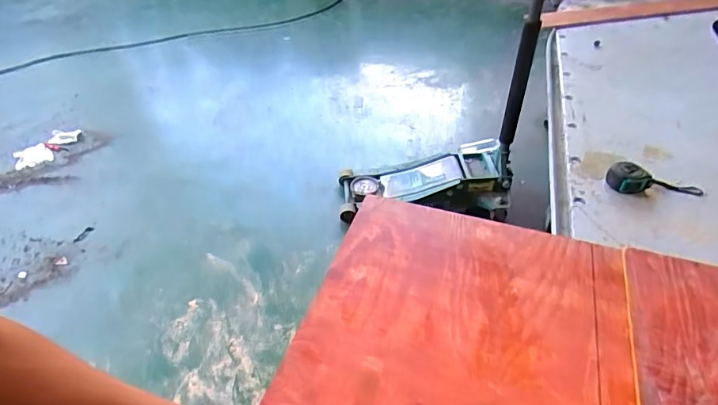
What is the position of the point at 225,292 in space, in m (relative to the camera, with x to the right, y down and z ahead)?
(-0.431, 0.292, 1.397)

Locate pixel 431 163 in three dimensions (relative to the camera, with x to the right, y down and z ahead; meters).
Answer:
(0.272, -0.145, 1.711)

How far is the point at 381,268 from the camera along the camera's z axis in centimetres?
72.8

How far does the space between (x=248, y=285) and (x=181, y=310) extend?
21.4cm

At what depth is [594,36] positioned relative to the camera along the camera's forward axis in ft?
4.998

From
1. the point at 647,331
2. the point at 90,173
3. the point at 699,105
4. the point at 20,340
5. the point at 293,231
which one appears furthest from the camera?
the point at 90,173

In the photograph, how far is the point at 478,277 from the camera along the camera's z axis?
2.314 ft

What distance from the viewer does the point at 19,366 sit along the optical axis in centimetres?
37.1

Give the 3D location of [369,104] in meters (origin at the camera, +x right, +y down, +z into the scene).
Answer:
(0.051, -0.510, 2.358)

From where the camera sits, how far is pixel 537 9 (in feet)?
4.398

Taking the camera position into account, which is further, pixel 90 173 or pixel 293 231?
pixel 90 173

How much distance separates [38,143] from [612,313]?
2268mm

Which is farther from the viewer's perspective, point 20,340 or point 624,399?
point 624,399

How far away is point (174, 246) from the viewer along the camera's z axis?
1528 millimetres

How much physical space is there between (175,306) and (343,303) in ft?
2.896

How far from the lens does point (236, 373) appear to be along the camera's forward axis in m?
1.167

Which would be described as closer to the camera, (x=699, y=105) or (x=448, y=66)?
(x=699, y=105)

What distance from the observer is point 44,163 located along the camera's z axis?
184.8 cm

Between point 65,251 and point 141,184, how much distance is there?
412 mm

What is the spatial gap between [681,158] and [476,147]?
949mm

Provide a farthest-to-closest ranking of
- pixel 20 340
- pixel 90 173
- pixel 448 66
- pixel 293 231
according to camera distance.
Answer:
1. pixel 448 66
2. pixel 90 173
3. pixel 293 231
4. pixel 20 340

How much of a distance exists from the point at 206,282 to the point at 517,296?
1.045 meters

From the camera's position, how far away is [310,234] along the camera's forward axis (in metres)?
1.590
